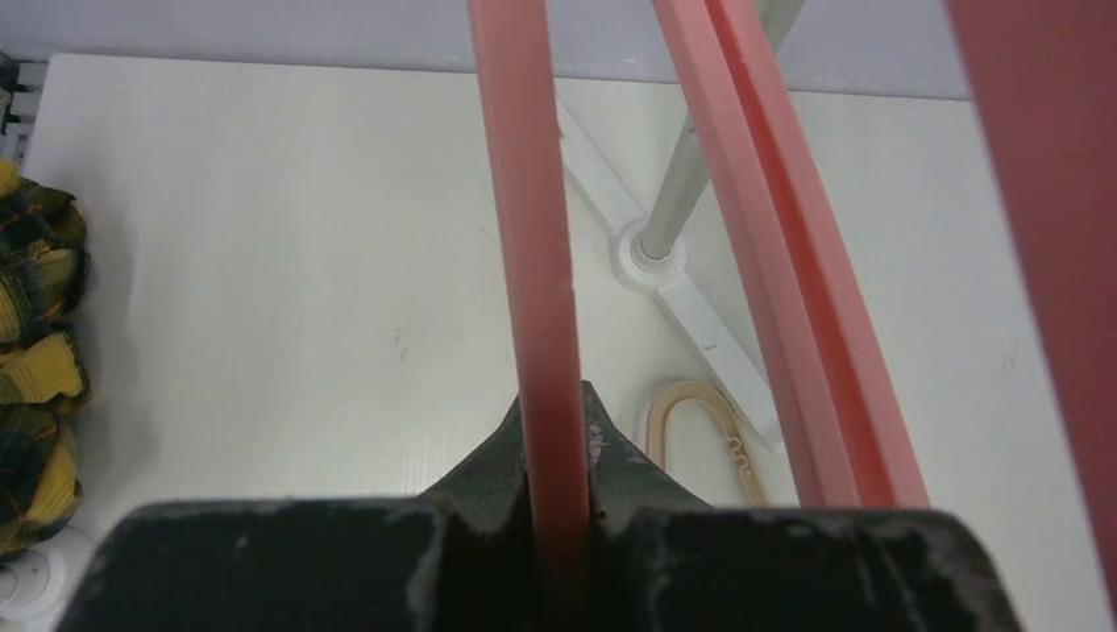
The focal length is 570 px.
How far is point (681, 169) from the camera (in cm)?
29.6
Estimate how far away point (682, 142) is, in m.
0.28
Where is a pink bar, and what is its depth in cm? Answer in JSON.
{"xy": [540, 286], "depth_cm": 7.3}
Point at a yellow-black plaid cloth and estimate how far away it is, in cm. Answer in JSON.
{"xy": [44, 382], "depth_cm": 37.7}
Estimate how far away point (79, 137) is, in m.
0.48
